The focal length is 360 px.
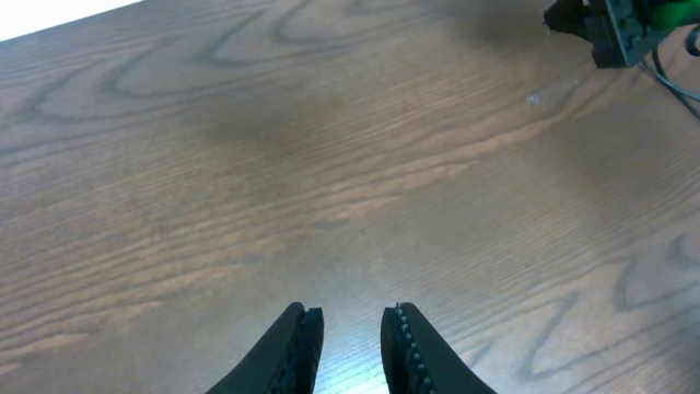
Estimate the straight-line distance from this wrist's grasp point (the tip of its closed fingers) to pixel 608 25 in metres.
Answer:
0.283

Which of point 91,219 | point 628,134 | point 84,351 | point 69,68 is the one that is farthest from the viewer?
point 628,134

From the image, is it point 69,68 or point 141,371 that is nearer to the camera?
point 141,371

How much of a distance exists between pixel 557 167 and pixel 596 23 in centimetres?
20.3

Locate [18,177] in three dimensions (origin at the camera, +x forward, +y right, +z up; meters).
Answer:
(0.372, -0.353, 0.021)

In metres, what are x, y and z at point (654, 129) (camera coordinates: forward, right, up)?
(0.453, 0.389, 0.087)

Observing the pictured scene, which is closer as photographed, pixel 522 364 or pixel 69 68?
pixel 522 364

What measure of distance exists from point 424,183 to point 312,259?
0.504ft

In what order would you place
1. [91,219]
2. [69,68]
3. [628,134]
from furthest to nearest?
[628,134] → [69,68] → [91,219]

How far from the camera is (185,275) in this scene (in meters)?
0.364

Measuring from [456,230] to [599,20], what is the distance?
0.229 metres

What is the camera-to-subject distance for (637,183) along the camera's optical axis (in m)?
0.433

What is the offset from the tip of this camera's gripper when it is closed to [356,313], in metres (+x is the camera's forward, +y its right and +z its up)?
(0.275, 0.004, -0.087)

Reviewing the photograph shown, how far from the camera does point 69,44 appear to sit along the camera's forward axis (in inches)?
16.18

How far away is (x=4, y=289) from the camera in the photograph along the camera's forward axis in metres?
0.346

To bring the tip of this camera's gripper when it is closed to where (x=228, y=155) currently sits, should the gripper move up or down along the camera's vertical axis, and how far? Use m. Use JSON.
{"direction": "up", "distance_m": 0.080}

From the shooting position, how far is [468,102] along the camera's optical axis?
43.9 cm

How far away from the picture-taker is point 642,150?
44.5 centimetres

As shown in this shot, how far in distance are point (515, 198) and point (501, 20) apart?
0.807 feet

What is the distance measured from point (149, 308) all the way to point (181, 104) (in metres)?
0.224

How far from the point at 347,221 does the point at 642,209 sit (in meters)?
0.359

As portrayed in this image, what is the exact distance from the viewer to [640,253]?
0.412 meters

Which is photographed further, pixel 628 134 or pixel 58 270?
pixel 628 134

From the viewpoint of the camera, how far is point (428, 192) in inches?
16.04

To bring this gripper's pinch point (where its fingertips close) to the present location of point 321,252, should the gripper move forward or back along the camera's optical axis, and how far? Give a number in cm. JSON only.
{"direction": "forward", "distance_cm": 28.6}

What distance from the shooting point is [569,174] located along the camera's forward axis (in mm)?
428

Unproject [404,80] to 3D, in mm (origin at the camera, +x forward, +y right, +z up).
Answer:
(439, 63, 144)
